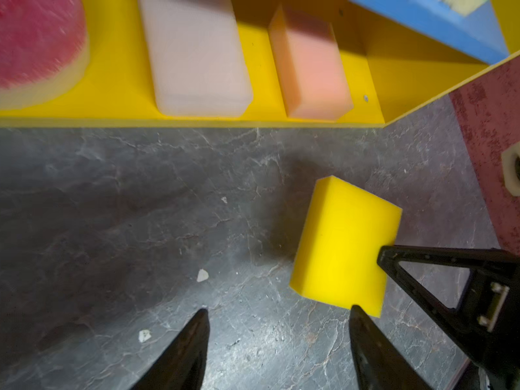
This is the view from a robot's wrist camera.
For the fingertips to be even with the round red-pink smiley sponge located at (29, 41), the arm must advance 6.9 cm.
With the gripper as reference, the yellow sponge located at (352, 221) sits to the right.
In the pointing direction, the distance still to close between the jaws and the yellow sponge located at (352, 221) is 7.9 cm.
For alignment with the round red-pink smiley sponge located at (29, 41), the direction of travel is left.
